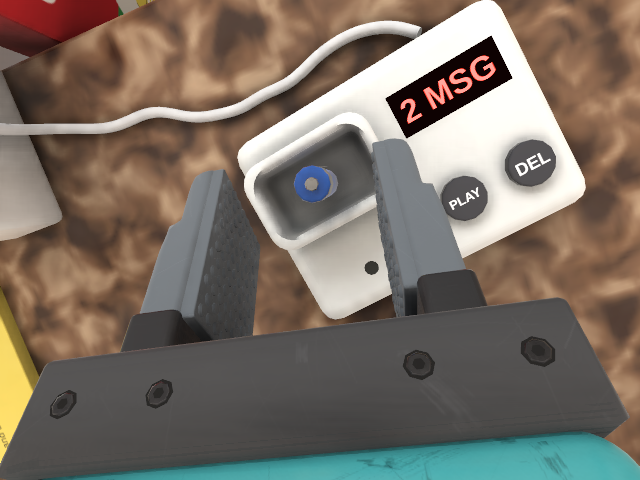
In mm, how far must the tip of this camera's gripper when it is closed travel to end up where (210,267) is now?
45

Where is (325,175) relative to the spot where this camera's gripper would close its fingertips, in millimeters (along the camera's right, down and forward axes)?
(6, -11, 16)

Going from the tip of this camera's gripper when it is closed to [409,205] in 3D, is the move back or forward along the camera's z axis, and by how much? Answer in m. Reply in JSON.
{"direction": "back", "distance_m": 0.038}

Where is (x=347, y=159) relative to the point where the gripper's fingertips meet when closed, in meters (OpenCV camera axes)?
(0.017, -0.027, 0.064)

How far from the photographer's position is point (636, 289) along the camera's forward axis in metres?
0.220

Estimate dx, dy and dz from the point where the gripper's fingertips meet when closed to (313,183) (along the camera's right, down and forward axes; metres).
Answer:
(0.001, -0.008, 0.015)

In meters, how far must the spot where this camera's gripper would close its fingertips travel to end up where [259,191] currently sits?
0.055

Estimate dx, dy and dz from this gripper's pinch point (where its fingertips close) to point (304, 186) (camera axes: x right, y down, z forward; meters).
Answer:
(-0.002, -0.007, 0.017)

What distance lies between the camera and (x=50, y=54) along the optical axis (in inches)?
9.23

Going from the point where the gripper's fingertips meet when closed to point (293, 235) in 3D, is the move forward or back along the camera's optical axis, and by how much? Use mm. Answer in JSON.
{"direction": "forward", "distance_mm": 57}

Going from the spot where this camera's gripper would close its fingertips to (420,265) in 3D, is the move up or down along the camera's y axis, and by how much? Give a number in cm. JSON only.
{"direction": "down", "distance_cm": 1.8}

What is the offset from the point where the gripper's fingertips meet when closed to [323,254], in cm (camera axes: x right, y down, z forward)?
(0.5, 2.1, 7.4)

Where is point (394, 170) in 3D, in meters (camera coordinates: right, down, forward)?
(0.020, -0.018, 0.103)

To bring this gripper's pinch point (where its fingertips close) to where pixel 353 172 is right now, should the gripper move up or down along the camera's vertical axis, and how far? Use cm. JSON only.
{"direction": "up", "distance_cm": 2.1}

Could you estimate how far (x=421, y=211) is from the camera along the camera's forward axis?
0.298 ft

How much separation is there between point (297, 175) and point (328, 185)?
12 mm

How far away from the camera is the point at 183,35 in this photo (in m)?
0.225

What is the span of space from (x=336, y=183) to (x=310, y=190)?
0.038 meters

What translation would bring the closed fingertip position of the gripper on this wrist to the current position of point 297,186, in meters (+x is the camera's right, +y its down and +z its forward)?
(-0.005, -0.007, 0.017)
